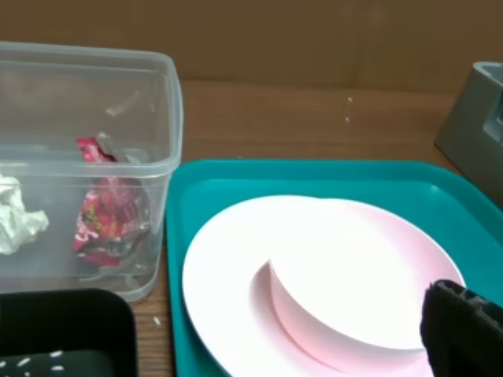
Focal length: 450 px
**Question:** In the wrist camera, up or down from the end effector centerline, how far is the white-pink plate at column 258, row 354? A rough figure will do.
**Answer:** Down 15 centimeters.

**Question:** How far are you from the bowl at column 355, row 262? Measure from the fingertips. A rough figure will do.
**Answer:** Approx. 25 centimeters.

**Question:** How far away along the pointing direction is the white-pink plate at column 258, row 354 from the gripper fingertips? A rough figure will do.
**Answer:** Approx. 11 centimeters.

**Question:** For the next grasp on the white-pink plate at column 258, row 354, shift left or shift right?
**Answer:** Right.

